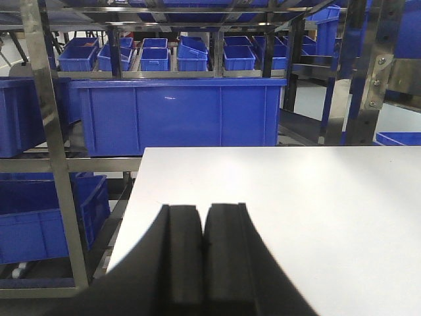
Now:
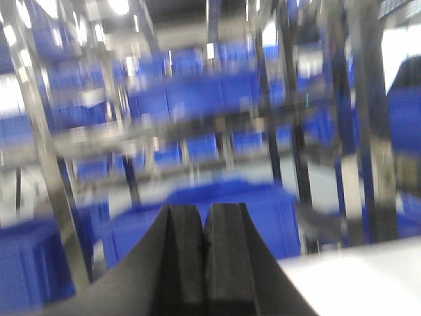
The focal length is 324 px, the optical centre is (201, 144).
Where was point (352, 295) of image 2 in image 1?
[320, 172]
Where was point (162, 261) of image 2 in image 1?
on the gripper
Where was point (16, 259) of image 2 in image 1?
out of view
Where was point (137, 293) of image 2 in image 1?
on the gripper
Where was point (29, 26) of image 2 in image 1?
out of view
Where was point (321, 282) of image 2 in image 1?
[293, 159]
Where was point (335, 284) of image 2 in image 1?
[306, 162]
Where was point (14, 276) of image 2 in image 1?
out of view
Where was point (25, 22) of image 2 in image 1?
out of view
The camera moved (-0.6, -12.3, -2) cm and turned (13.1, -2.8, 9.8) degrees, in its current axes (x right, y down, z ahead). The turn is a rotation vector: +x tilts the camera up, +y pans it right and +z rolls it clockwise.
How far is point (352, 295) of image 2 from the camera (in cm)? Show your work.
In image 1: (320, 172)
Lens distortion: small
Without the rotation = (320, 172) rotated by (-13.1, 2.8, -9.8) degrees = (353, 227)
Parallax in y = 227 - 295 = -68 px
Pixels from centre = 227 - 144 = 83 px
Depth = (focal length * move down - pixels from centre * move ahead) / parallax = (324 * (-12.3) - 83 * (-2)) / (-68) = (-3985.2 - (-166)) / (-68) = -3819.2 / (-68) = 56.2 cm
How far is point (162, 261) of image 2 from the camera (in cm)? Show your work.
In image 1: it moves with the camera, so can't triangulate
Depth by eye: about 8.0 cm
